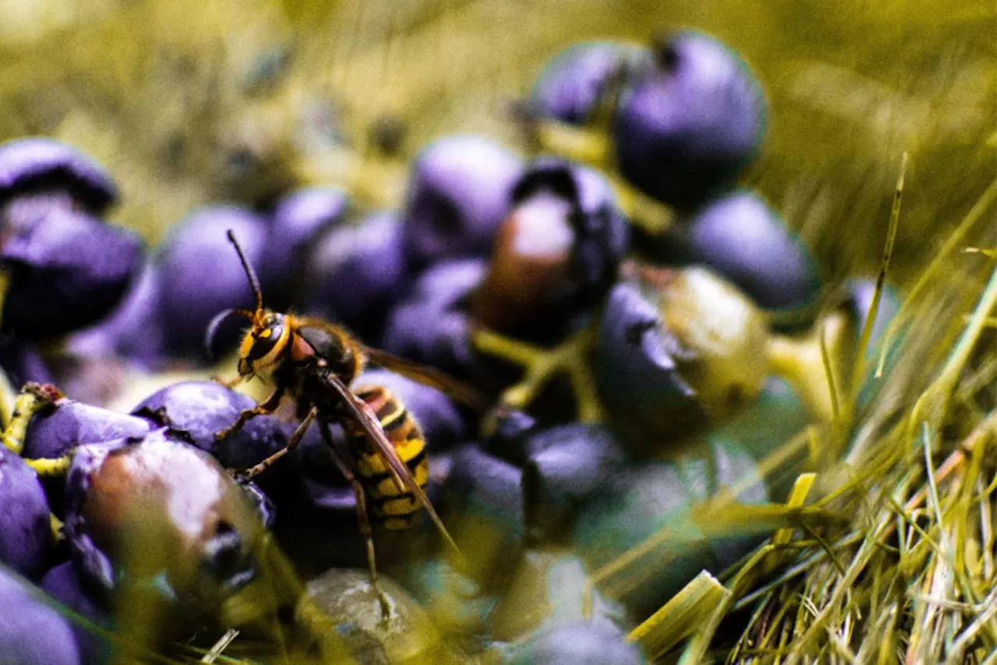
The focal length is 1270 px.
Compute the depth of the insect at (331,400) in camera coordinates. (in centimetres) Looks like 12cm.
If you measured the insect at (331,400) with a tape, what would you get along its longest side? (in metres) 0.04m end to end.
